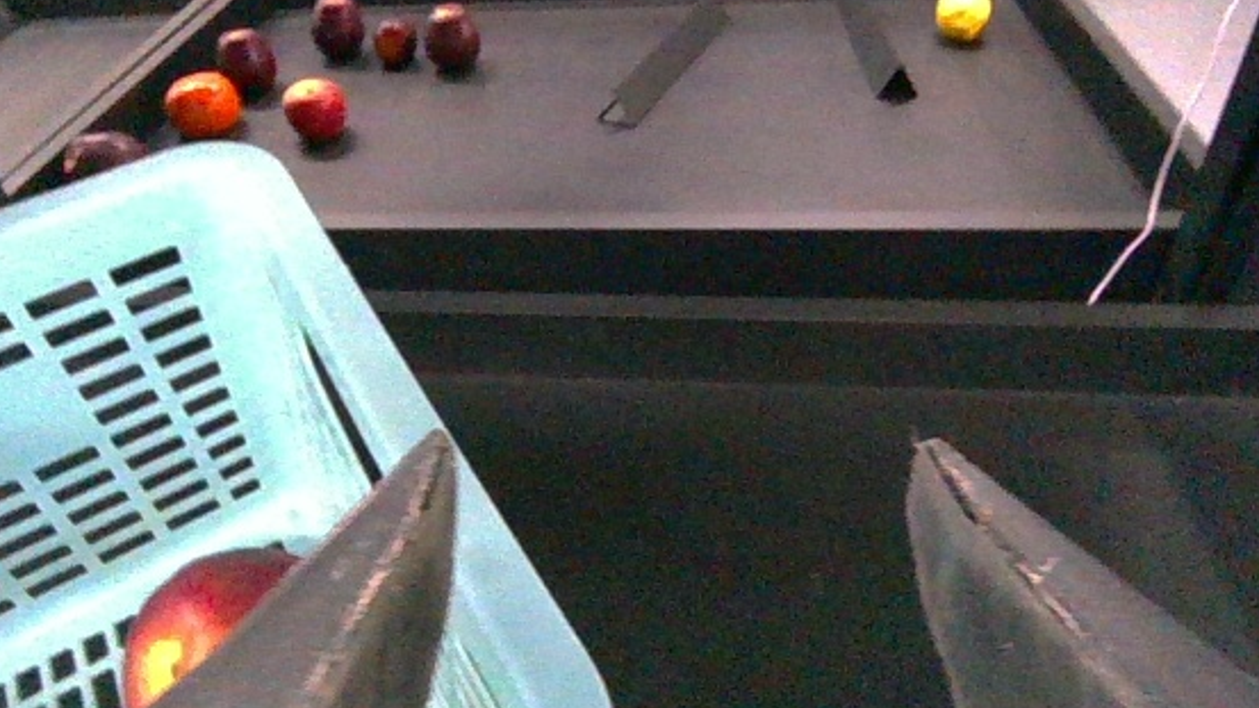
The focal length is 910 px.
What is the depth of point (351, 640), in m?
0.07
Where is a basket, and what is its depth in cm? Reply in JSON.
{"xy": [133, 196], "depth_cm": 32.7}
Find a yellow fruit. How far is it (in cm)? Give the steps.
Position in the image: (966, 12)
Edge pixels: (934, 12), (991, 12)
Size in pixels = 991 - 934 = 57 px
Real size ≈ 6.9 cm
Depth = focal length * real size / size in pixels = 910 * 6.9 / 57 = 110.2 cm
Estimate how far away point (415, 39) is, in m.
1.22
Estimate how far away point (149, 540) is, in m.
0.42
